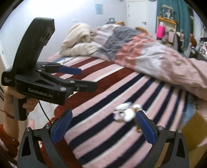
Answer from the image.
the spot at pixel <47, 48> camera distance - 59.4 inches
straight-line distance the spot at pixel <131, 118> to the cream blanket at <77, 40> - 28.6 inches
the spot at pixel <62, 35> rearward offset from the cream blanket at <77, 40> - 37.4 inches
